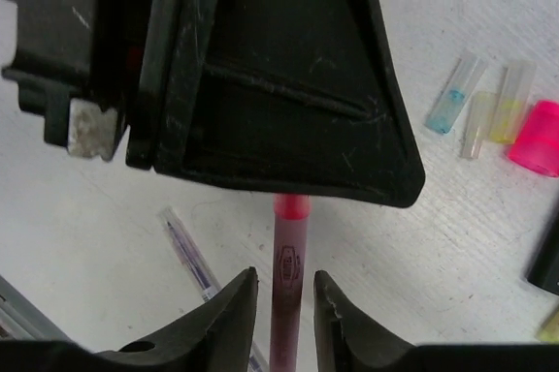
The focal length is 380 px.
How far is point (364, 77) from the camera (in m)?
0.097
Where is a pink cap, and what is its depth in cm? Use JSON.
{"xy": [550, 133], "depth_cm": 18.2}
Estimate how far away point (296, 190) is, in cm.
9.9
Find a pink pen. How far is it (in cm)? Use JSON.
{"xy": [292, 208], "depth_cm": 12.1}
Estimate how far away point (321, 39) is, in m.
0.089
